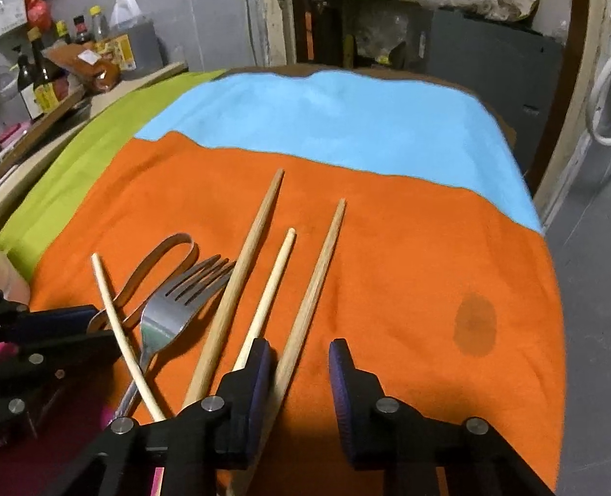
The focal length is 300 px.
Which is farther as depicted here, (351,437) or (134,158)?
(134,158)

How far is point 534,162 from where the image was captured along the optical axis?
2.106 feet

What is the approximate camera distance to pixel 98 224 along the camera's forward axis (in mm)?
178

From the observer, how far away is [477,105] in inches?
9.97

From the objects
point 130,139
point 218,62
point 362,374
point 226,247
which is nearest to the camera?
point 362,374

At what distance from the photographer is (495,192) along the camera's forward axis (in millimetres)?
170

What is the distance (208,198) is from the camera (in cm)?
18.5

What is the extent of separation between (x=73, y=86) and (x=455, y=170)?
2.733 feet

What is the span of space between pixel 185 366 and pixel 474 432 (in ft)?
0.366

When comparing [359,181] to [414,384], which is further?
[359,181]

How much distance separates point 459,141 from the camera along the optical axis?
0.203 meters

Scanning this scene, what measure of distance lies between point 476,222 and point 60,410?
0.812 ft

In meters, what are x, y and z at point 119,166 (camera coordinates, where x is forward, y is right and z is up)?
(0.215, -0.157, 0.073)

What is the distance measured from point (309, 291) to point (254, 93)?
0.229 metres

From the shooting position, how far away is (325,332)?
0.405 ft

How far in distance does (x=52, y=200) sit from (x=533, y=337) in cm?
38.0

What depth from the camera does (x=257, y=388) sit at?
0.087 meters

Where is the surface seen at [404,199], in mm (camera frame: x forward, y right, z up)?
(169, 59, 29)

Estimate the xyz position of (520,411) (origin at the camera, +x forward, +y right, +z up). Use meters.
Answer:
(0.089, 0.093, -0.067)

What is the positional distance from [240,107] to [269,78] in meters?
0.078

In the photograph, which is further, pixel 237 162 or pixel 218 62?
pixel 218 62

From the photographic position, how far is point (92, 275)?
0.150m

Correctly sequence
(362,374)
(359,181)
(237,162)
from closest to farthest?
(362,374), (359,181), (237,162)
